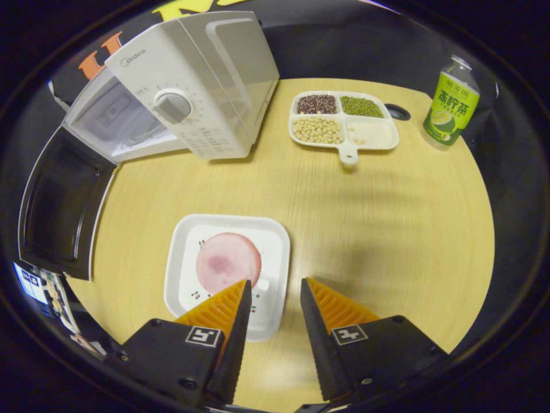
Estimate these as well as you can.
1. how far apart the surface at (192,282) and the surface at (323,321)
I need it in millimeters.
181 millimeters
2. In this picture, how far from the camera is the surface at (323,321)? I need it in millimeters.
82 millimeters
3. What distance is the surface at (327,273) from the camera at? I need it in millimeters.
177 millimeters
4. Give the depth of the surface at (192,282) relative to the camera. I need it in millimeters.
199 millimeters
